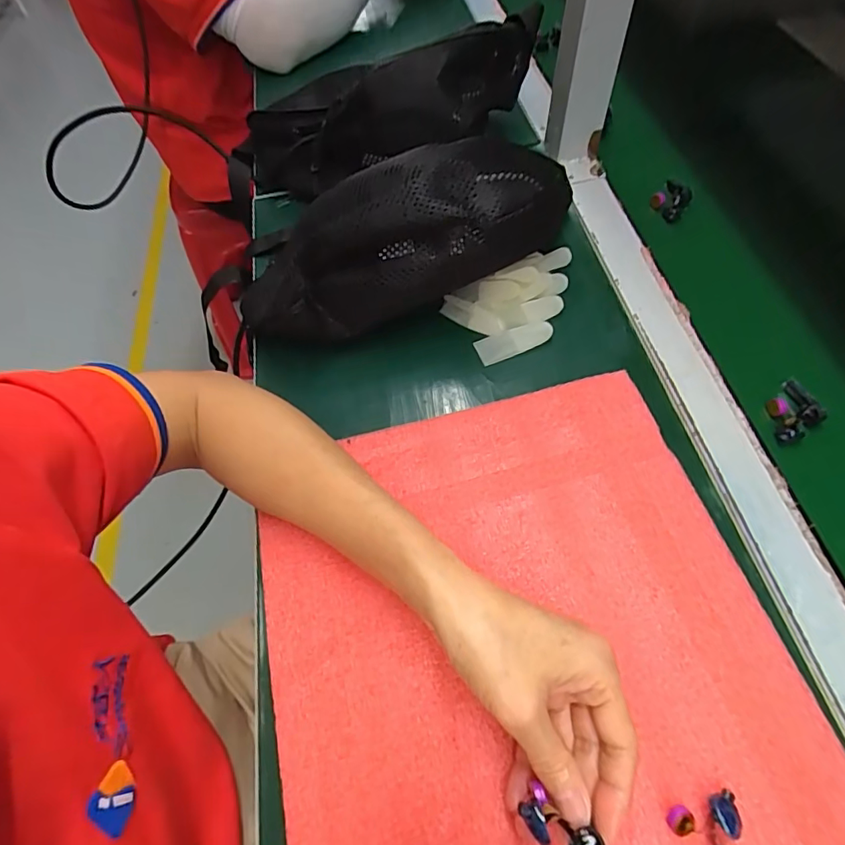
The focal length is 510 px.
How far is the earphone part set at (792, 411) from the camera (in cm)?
33.8
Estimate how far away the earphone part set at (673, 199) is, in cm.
45.1
